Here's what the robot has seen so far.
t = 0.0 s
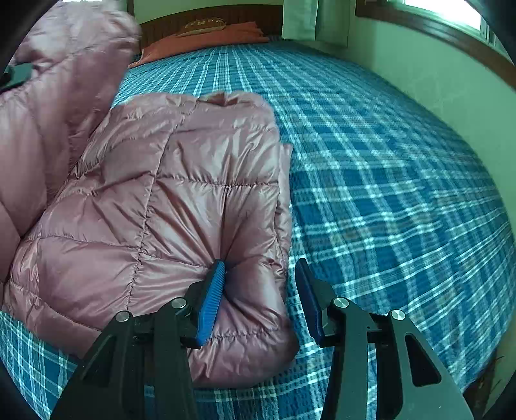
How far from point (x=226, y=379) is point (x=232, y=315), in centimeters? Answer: ~3.6 centimetres
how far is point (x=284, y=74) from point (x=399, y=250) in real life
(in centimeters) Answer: ~48.9 centimetres
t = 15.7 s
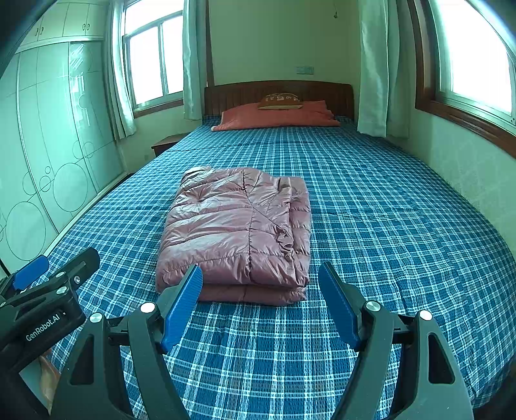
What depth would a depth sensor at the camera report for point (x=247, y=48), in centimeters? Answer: ~142.9 centimetres
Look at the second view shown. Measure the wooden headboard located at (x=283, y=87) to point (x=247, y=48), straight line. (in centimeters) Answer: ~56.5 centimetres
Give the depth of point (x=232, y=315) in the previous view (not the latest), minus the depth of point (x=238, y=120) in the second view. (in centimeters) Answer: -141.5 centimetres
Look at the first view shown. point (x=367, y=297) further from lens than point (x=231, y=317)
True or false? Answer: True
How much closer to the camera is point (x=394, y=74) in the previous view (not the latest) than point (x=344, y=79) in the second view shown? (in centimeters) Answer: 112.4 centimetres
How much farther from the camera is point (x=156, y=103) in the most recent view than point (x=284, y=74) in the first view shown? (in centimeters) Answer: 141.0 centimetres
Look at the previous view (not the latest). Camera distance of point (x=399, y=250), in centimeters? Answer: ~14.2 centimetres
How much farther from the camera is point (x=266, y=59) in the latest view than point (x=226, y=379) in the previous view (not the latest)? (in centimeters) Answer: 143.8 centimetres
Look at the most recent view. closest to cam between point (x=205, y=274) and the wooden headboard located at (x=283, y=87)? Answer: Point (x=205, y=274)
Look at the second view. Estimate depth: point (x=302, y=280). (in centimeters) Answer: ~28.4 centimetres
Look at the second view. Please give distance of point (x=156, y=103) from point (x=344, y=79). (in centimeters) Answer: ~212.9 centimetres
